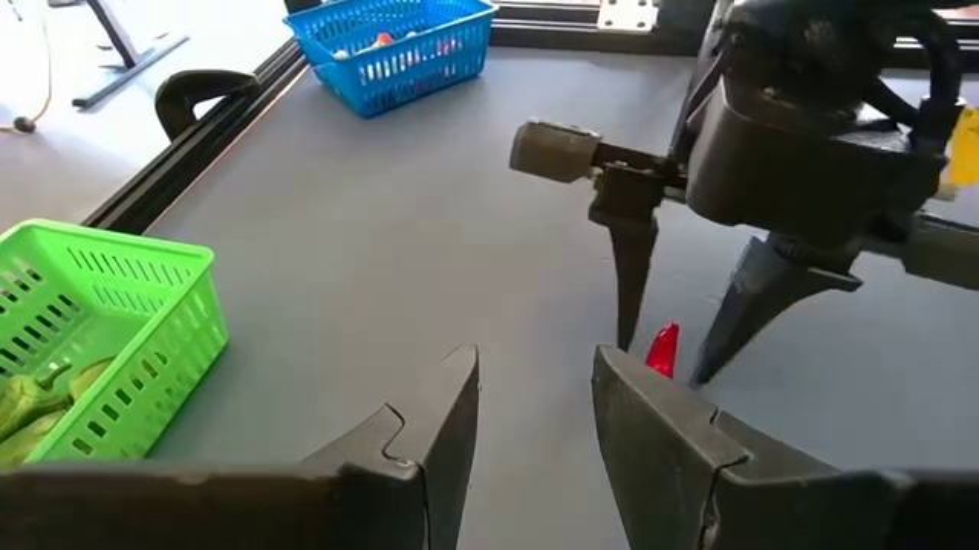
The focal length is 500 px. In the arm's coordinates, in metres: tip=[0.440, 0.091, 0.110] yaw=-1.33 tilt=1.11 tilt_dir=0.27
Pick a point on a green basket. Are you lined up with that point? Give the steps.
Green basket: at (107, 292)
Where the gripper would land if lowered straight down: (536, 535)
Offset right in the picture: about -0.225 m
Offset up in the picture: about 0.117 m
Picture right, in the arm's axes = (cos(yaw), sin(yaw)) = (cos(-1.33), sin(-1.33)) = (0.238, -0.971)
Picture up, in the arm's axes = (-sin(yaw), cos(yaw)) = (0.971, 0.238)
Move = offset right * picture right + offset up * picture up = -0.225 * (0.238, -0.971) + 0.117 * (0.971, 0.238) = (0.060, 0.246) m
New position = tip + move = (0.440, 0.091) + (0.060, 0.246) = (0.500, 0.337) m
Length of the move = sqrt(0.060^2 + 0.246^2) = 0.253 m
Lined up (within 0.02 m)? 0.253 >= 0.02, so no
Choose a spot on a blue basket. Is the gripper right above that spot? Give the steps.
Blue basket: at (392, 74)
Where the gripper would land if lowered straight down: (536, 535)
Offset right in the picture: about -0.097 m
Offset up in the picture: about 0.332 m
Picture right, in the arm's axes = (cos(yaw), sin(yaw)) = (cos(-1.33), sin(-1.33)) = (0.238, -0.971)
Picture up, in the arm's axes = (-sin(yaw), cos(yaw)) = (0.971, 0.238)
Move = offset right * picture right + offset up * picture up = -0.097 * (0.238, -0.971) + 0.332 * (0.971, 0.238) = (0.299, 0.173) m
New position = tip + move = (0.440, 0.091) + (0.299, 0.173) = (0.739, 0.264) m
Length of the move = sqrt(0.299^2 + 0.173^2) = 0.345 m
Lined up (within 0.02 m)? 0.345 >= 0.02, so no
